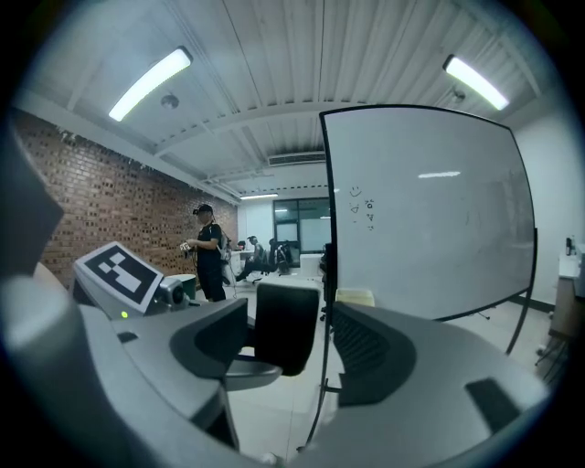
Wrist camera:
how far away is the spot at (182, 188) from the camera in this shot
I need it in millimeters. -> 2351 millimeters
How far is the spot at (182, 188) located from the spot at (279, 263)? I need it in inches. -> 117.9 inches
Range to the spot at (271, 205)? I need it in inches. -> 160.3 inches
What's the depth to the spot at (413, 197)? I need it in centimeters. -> 37.6 centimeters
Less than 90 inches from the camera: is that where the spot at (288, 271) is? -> no
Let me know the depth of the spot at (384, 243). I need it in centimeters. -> 41.0 centimeters
